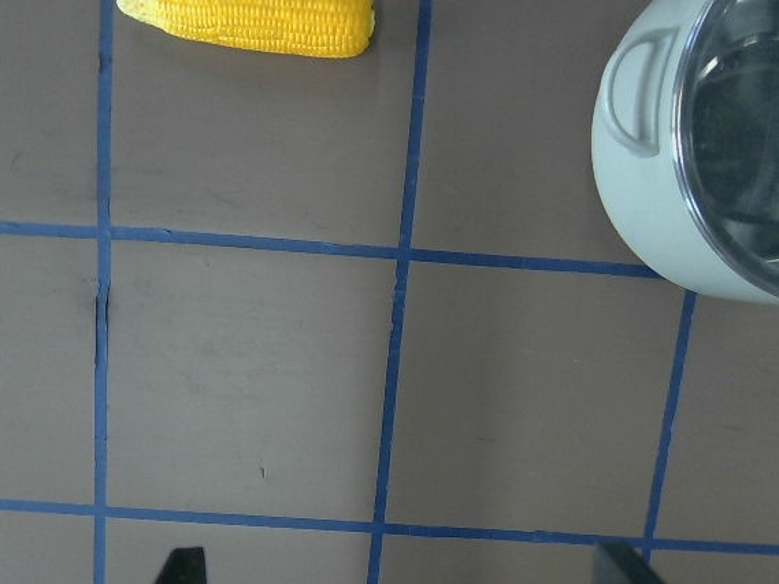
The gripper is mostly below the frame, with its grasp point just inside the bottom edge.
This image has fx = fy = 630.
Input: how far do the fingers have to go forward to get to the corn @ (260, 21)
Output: approximately 0.306 m
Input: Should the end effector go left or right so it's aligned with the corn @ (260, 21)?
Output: left
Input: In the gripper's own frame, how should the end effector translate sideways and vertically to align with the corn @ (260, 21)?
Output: 0.071 m left and 0.242 m up
